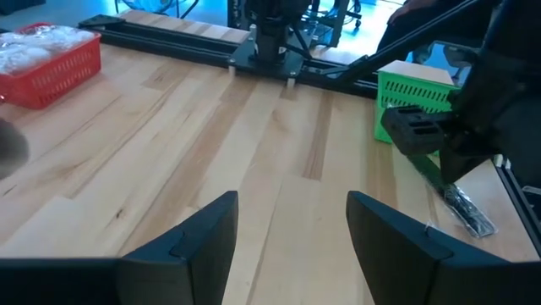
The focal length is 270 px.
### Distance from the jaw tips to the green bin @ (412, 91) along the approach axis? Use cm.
In the gripper's forward direction, the gap from the tips to the green bin @ (412, 91) measures 33.9 centimetres.

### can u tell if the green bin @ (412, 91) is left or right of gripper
With the gripper as reference, the green bin @ (412, 91) sits to the right.

